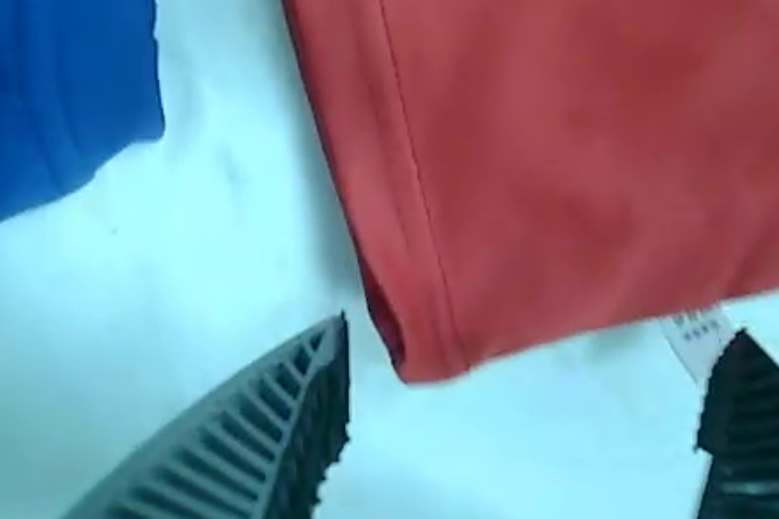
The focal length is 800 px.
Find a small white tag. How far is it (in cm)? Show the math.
Position in the image: (698, 335)
Edge pixels: (677, 355), (730, 323)
Span in pixels = sqrt((730 - 677)^2 + (355 - 323)^2) = 62 px
Real span: about 1.5 cm
Distance = focal length * real span / span in pixels = 800 * 1.5 / 62 = 19.4 cm
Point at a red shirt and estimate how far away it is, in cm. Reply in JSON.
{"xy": [627, 16], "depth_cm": 16.7}
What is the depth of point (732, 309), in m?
0.199
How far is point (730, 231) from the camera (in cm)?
18.3
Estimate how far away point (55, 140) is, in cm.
15.6
